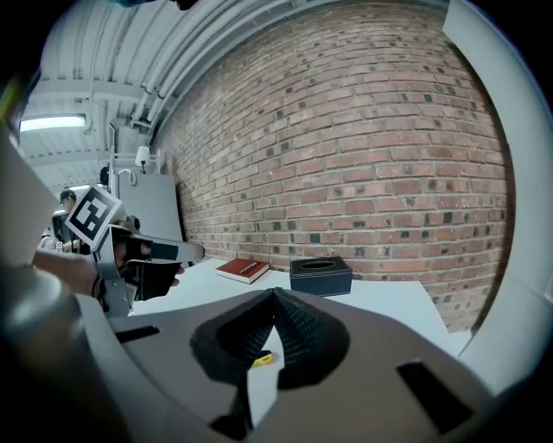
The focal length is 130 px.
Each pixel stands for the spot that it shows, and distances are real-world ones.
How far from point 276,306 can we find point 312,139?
56.0 centimetres

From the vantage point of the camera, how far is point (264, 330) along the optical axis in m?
0.089

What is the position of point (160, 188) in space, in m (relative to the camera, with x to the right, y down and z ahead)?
(-0.967, -0.290, 0.856)

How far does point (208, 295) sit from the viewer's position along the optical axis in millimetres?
460

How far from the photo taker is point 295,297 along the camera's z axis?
93 mm

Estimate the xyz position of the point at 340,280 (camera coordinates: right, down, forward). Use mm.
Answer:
(200, 183, 371)

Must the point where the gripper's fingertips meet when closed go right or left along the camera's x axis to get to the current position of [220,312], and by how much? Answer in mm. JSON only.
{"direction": "left", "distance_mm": 26}

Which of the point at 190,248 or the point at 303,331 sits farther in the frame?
the point at 190,248

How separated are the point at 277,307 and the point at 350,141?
545 mm

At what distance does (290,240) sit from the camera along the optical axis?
1.912 ft

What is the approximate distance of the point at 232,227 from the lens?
0.757m

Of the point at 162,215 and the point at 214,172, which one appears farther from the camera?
the point at 162,215

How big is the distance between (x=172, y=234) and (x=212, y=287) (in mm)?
766

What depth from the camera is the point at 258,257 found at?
27.23 inches

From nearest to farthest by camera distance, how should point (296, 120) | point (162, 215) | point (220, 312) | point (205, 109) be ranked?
point (220, 312) < point (296, 120) < point (205, 109) < point (162, 215)

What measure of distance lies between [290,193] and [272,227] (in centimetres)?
18.4

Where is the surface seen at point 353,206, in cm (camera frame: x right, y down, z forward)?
(28.1, -6.1, 43.5)

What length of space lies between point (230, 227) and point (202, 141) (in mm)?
679

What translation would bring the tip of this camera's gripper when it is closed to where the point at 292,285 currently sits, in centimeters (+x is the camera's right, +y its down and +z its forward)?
(5.8, 14.9, 28.8)

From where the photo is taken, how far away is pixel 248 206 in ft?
2.199

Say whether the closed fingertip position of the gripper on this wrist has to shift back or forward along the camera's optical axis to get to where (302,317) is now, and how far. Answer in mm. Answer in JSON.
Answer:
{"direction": "back", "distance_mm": 37}

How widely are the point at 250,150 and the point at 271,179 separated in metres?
0.206

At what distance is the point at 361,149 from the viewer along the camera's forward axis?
384 mm

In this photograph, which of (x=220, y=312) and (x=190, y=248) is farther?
(x=190, y=248)

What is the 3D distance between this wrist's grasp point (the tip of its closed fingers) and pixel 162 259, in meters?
0.136

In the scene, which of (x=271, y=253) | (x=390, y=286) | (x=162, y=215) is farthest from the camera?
(x=162, y=215)

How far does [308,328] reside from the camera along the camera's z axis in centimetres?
6.4
